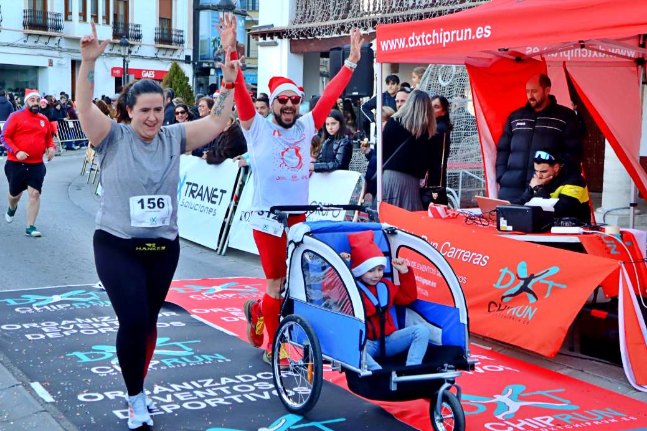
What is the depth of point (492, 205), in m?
7.359
